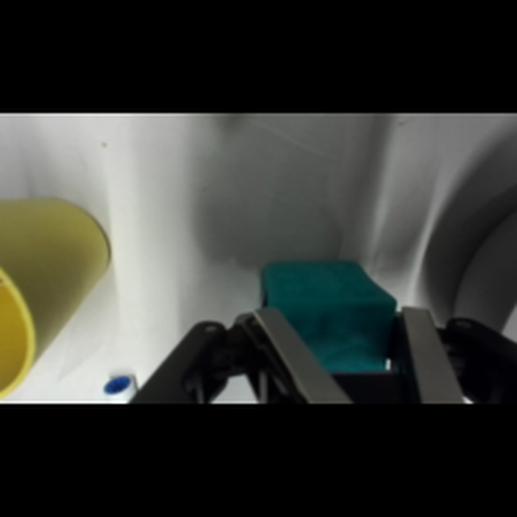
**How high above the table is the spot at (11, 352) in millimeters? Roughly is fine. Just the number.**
50

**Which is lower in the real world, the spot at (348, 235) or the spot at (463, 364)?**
spot at (348, 235)

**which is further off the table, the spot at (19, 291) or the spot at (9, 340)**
spot at (19, 291)

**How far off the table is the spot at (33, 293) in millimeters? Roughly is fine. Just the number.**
73

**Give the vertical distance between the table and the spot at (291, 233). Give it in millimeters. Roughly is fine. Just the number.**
0

